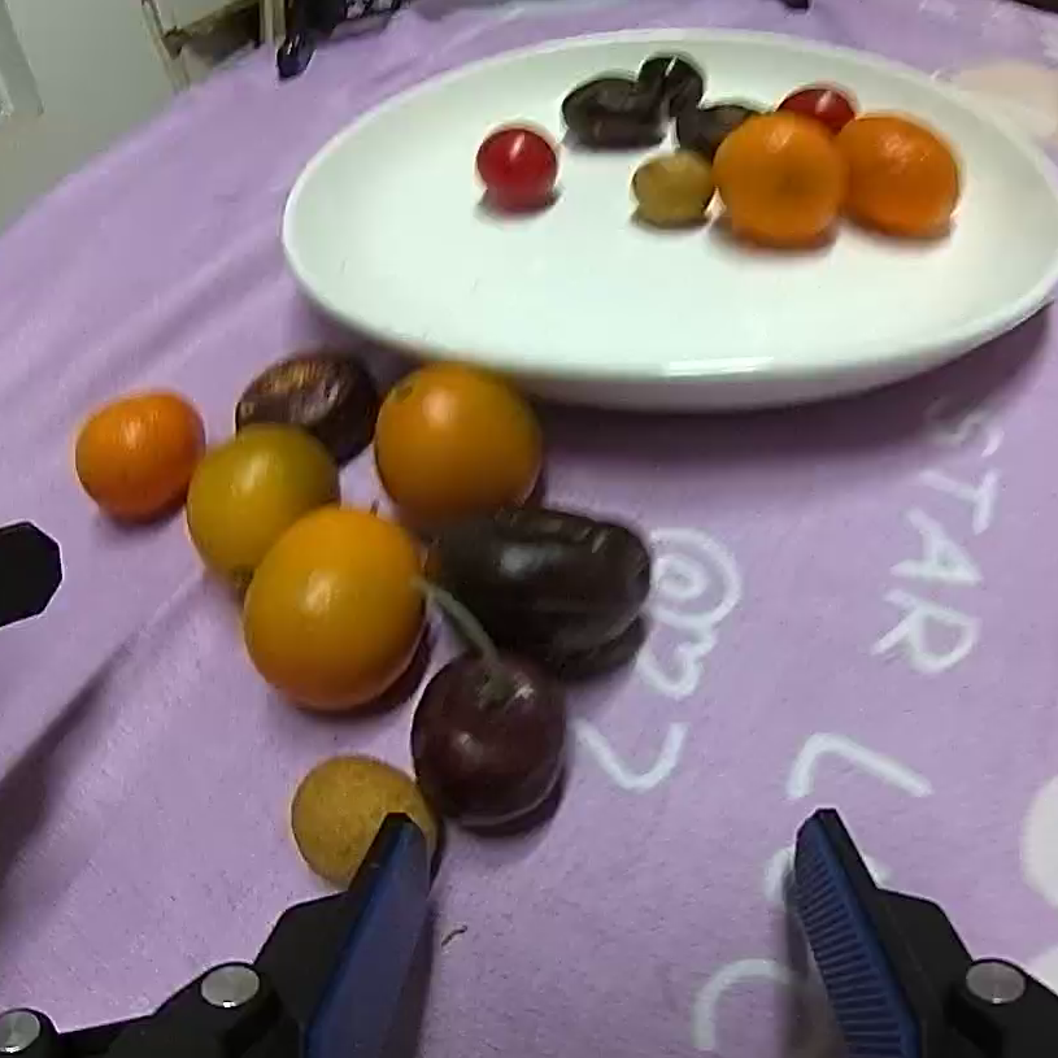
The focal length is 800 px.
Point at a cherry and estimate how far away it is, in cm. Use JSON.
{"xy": [490, 738], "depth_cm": 12.9}
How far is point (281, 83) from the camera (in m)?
0.44
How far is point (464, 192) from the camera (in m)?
0.26
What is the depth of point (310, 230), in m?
0.21
